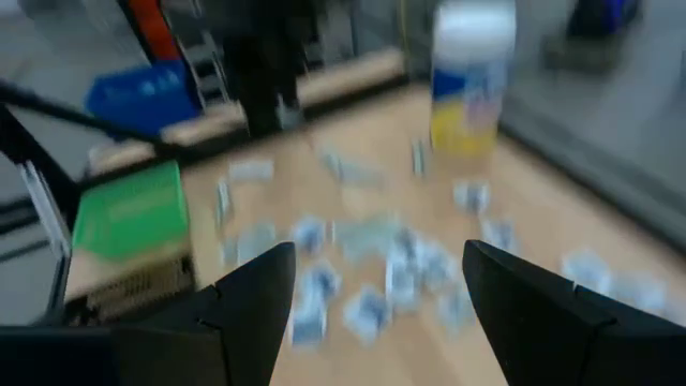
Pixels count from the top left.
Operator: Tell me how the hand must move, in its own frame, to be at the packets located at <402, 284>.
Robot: right by 2.3 in / down by 7.7 in / forward by 10.3 in
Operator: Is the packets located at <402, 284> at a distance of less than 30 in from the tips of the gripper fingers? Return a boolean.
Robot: true
